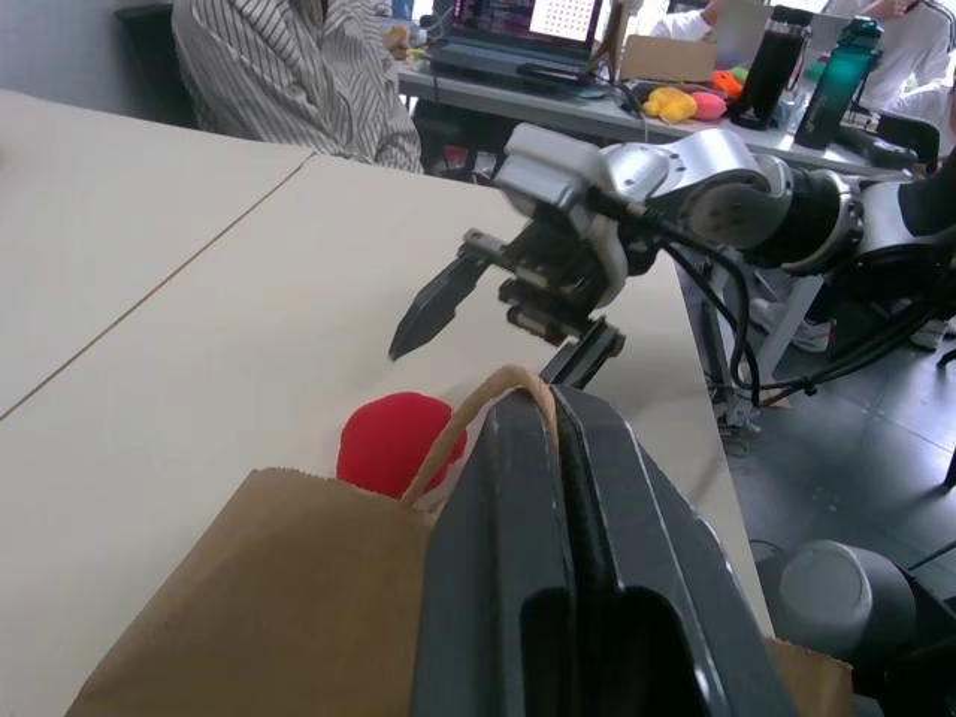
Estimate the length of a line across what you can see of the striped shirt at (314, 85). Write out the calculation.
True span ≈ 35.5 cm
Opposite edges: (187, 85), (396, 85)
Apparent span = 396 − 187 = 209 px
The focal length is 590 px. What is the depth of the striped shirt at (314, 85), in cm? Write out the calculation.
Depth = focal length × true span ÷ apparent span = 590 × 35.5 ÷ 209 = 100.2 cm
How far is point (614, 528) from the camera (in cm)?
6.2
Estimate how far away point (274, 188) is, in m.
0.621
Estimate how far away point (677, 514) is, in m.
0.065
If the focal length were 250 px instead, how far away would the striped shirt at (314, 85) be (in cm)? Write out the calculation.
Depth = focal length × true span ÷ apparent span = 250 × 35.5 ÷ 209 = 42.5 cm
